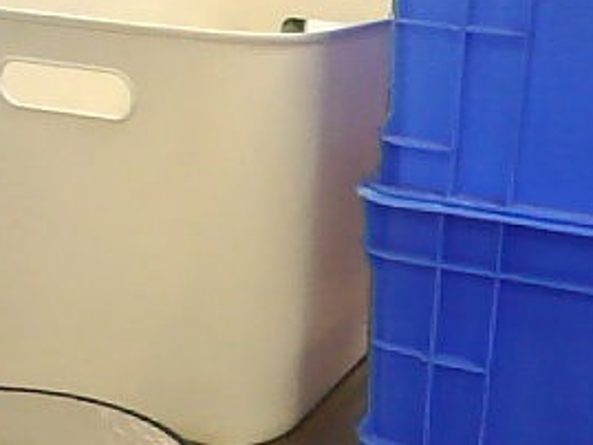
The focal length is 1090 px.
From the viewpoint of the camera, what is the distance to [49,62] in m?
0.569

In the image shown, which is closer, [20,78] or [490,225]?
[490,225]

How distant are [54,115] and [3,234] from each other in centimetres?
8.4

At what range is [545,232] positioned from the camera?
0.484 meters

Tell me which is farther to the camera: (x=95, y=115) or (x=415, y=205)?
(x=95, y=115)

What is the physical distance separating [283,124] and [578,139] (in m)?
0.153

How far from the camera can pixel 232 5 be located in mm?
902

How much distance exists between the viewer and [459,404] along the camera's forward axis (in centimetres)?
52.5

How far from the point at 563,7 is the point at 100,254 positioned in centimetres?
27.7

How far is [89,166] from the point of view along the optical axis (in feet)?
1.904

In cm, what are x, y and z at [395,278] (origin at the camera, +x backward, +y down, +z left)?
(-52.5, 2.7, -4.8)

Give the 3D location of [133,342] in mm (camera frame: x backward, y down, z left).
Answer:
(-604, 66, 89)

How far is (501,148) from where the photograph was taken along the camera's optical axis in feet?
1.608

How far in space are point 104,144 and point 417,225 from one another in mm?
171

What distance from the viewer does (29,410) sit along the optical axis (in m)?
0.504

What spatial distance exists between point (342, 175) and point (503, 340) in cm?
15.1

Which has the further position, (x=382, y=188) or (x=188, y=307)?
(x=188, y=307)

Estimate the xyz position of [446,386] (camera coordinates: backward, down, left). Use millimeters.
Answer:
(-525, 80, -73)

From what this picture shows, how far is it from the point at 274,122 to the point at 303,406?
0.179 metres

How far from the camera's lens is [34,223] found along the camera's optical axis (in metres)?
0.609

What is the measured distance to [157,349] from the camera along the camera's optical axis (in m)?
0.599
